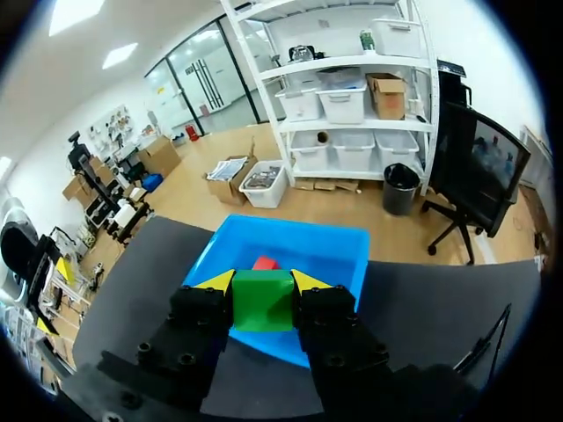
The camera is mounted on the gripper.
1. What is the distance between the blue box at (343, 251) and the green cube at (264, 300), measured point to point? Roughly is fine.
186 mm
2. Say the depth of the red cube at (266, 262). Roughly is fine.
265 mm
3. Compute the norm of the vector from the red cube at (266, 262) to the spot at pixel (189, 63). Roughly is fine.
4074 mm
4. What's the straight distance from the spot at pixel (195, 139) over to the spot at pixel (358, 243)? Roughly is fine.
4084 mm
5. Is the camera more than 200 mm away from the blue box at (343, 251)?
yes
